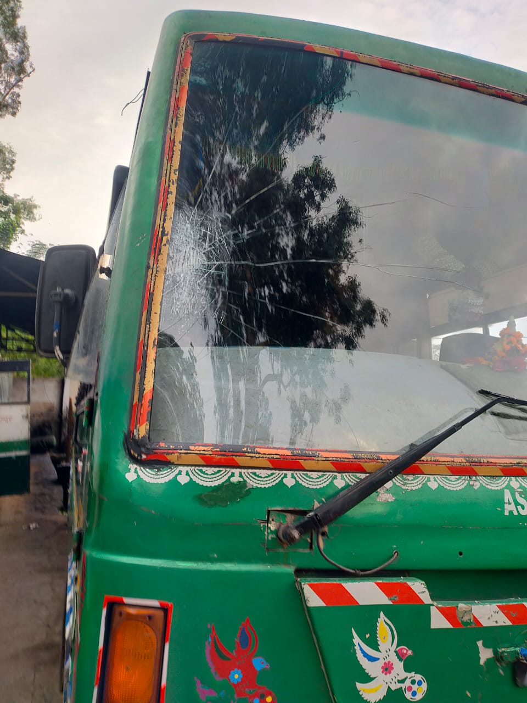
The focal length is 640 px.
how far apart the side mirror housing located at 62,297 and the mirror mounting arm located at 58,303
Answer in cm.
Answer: 3cm
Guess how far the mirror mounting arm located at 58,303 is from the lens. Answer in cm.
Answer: 177cm
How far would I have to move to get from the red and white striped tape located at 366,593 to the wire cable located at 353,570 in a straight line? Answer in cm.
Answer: 5cm
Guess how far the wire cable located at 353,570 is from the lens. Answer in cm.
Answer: 121cm
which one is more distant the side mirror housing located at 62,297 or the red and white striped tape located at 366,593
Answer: The side mirror housing
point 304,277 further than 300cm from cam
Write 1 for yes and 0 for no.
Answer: 0
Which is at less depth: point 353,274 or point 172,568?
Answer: Point 172,568
